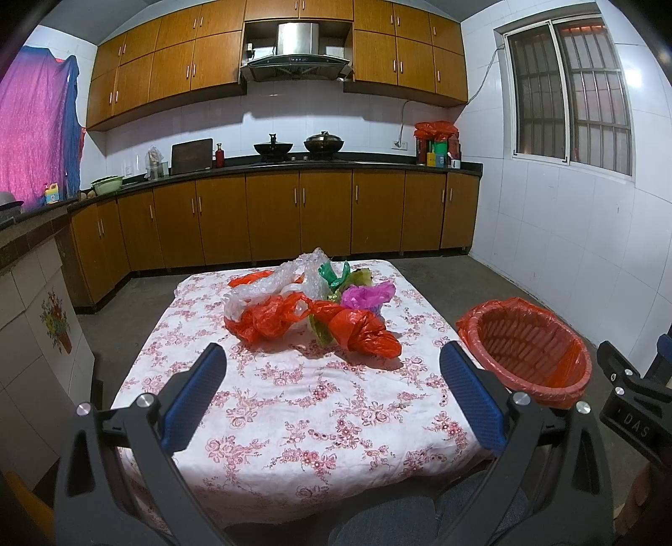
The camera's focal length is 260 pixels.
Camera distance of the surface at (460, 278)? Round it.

6 ft

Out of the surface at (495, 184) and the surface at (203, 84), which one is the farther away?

the surface at (495, 184)

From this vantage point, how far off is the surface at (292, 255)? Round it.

6 ft

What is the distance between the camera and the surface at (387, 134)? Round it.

7 ft

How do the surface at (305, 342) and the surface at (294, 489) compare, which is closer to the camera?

the surface at (294, 489)

